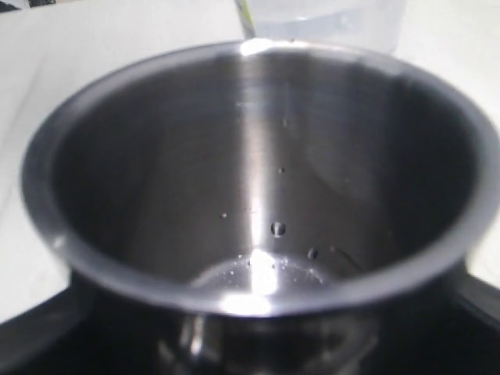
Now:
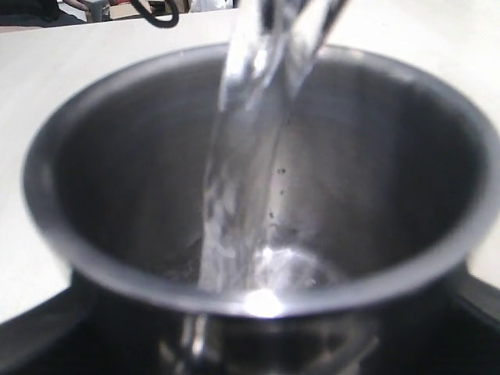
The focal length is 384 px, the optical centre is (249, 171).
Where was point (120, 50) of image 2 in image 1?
[55, 36]
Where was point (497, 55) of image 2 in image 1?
[436, 14]
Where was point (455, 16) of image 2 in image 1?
out of view
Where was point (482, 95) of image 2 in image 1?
[421, 55]
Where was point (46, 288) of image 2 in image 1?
out of view
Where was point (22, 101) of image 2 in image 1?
out of view
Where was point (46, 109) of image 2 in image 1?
out of view
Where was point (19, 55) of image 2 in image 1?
out of view
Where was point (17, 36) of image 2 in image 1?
out of view
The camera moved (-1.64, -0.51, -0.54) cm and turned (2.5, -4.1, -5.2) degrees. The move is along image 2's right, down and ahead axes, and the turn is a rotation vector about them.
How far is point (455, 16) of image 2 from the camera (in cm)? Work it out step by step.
Same point in image 1: out of view, so can't triangulate
Depth by eye ≈ 42.0 cm
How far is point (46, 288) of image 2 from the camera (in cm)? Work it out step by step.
Same point in image 1: out of view, so can't triangulate
Depth by eye ≈ 17.1 cm
